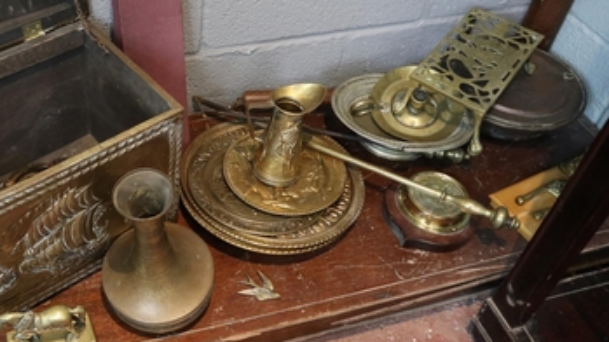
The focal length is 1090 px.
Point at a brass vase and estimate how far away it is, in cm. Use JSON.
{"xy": [154, 260], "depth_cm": 153.9}
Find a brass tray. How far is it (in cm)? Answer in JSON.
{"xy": [250, 218], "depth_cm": 167.1}
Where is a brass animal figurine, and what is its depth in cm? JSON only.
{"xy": [44, 325], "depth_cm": 153.3}
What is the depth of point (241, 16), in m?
1.819
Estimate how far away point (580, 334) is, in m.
1.615
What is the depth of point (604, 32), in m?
1.854
